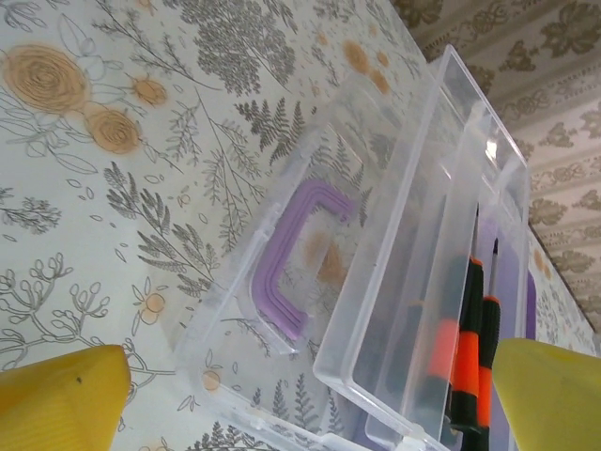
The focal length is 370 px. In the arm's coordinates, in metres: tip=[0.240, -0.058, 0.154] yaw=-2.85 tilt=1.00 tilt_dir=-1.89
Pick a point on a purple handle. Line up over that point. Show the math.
Purple handle: pixel (275, 251)
Going straight down, the gripper lands at: (133, 351)
Error right in the image ≈ 0.092 m
Error up in the image ≈ 0.070 m
Image right, in the arm's axes = (cos(yaw), sin(yaw)) = (cos(-2.85), sin(-2.85)) = (-0.958, -0.287)
Image up, in the arm's axes = (-sin(yaw), cos(yaw)) = (0.287, -0.958)
Move = error right × image right + error up × image up = 0.092 × (-0.958, -0.287) + 0.070 × (0.287, -0.958) = (-0.068, -0.093) m
New position = tip + move = (0.240, -0.058) + (-0.068, -0.093) = (0.172, -0.151) m
Length of the move = √((-0.068)² + (-0.093)²) = 0.115 m
Already lined up (within 0.02 m)? 0.115 ≥ 0.02, so no
